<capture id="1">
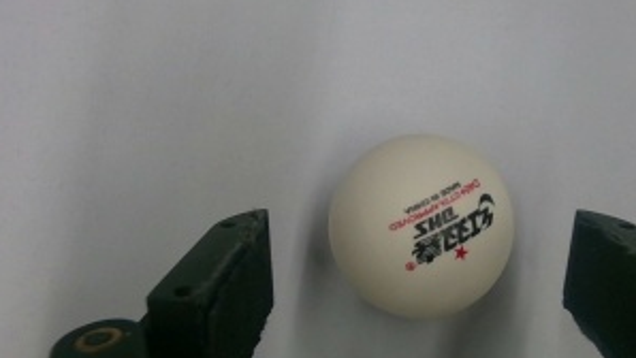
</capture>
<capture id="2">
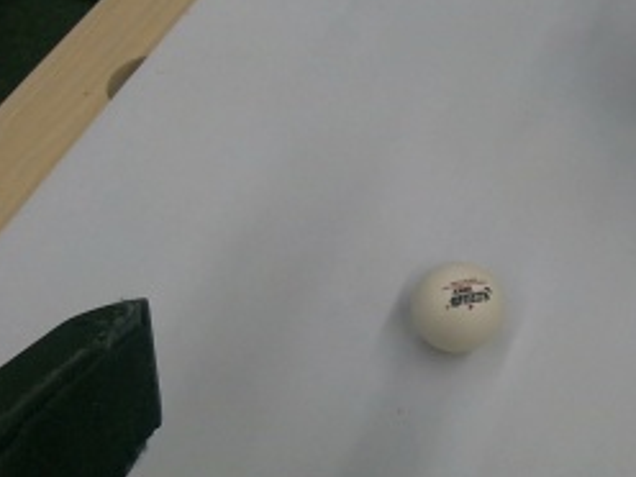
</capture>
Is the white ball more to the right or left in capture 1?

Right.

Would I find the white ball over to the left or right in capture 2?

Right.

